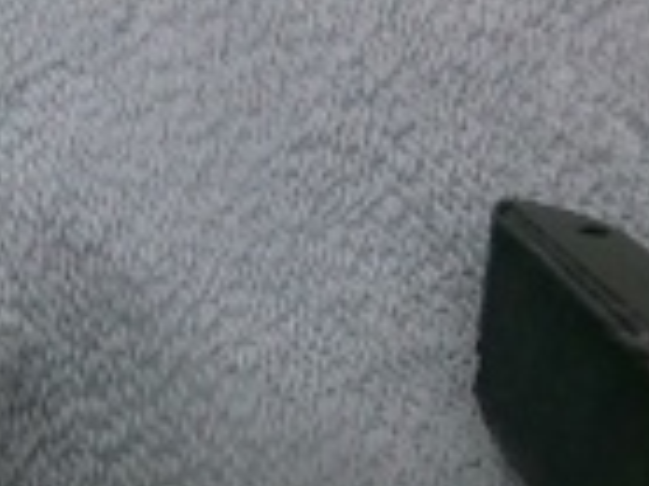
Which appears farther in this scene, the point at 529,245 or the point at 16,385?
the point at 16,385

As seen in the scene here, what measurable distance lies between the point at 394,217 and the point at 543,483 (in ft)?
0.182

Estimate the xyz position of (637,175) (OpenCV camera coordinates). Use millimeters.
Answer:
(41, -9, 145)

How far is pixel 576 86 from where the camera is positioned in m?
0.151

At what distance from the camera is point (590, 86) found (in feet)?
0.495

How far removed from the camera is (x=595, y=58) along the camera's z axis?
0.501ft

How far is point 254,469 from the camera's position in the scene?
0.429ft

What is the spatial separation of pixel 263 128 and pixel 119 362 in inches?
1.60

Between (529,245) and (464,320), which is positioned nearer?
(529,245)

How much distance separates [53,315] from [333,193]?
43 millimetres

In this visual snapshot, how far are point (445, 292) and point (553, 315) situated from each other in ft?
0.157

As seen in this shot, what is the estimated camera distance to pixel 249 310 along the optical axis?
0.457 feet

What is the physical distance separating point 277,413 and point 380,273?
2.4 centimetres

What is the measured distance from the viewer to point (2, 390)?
132 mm

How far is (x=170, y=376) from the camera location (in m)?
0.136

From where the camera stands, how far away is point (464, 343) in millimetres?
136

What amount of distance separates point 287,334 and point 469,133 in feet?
0.128

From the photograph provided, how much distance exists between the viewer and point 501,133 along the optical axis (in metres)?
0.149

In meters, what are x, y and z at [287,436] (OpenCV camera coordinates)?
(-0.005, 0.025, 0.132)

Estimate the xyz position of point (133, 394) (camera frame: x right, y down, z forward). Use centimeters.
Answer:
(-2.6, 2.0, 13.5)

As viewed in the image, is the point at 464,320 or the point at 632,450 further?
the point at 464,320
